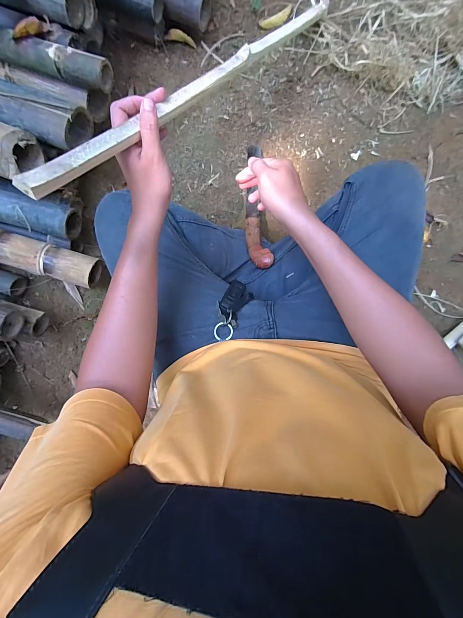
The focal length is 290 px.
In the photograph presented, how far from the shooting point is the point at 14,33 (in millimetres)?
530

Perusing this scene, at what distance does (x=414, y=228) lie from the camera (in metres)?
0.497

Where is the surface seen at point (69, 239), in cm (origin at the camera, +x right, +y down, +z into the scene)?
(-39.6, -16.9, 70.9)

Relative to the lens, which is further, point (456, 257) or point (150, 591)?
point (456, 257)

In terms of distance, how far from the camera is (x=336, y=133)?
0.750 m

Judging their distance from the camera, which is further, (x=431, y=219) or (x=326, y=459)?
(x=431, y=219)

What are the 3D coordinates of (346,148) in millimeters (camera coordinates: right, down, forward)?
(297, -415, 750)

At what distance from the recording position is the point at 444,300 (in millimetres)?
734

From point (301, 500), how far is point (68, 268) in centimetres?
67.5

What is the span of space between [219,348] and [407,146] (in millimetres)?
727

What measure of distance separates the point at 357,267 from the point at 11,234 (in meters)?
0.742

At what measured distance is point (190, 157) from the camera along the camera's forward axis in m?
0.760

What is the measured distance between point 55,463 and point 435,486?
11.83 inches

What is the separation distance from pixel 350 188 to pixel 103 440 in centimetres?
54.8

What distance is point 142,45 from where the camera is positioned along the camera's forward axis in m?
0.735

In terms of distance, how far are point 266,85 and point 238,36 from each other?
0.142 metres

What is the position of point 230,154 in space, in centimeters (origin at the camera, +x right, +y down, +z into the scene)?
(-0.2, -40.2, 75.8)

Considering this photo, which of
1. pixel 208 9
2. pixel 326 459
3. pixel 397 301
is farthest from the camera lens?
pixel 208 9

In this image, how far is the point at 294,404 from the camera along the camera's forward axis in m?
0.298

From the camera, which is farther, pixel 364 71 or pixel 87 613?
pixel 364 71

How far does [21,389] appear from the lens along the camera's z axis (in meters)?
0.798

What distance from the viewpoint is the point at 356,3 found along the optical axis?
0.735m

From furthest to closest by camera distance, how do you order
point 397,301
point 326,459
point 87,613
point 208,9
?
1. point 208,9
2. point 397,301
3. point 326,459
4. point 87,613
